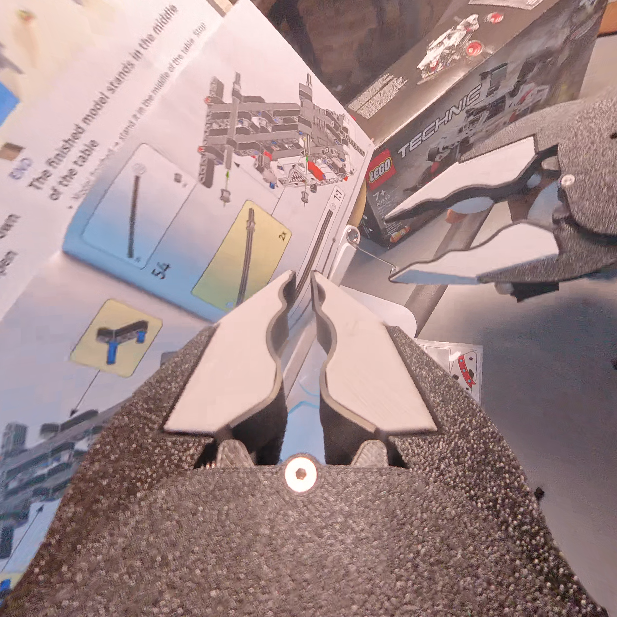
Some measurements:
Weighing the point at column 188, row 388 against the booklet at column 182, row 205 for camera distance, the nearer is the point at column 188, row 388.
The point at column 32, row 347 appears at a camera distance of 12.4 cm.
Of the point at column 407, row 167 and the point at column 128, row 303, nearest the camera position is the point at column 128, row 303.
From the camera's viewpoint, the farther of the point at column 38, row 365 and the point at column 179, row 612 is the point at column 38, row 365.
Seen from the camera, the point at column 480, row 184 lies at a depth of 17.4 cm.
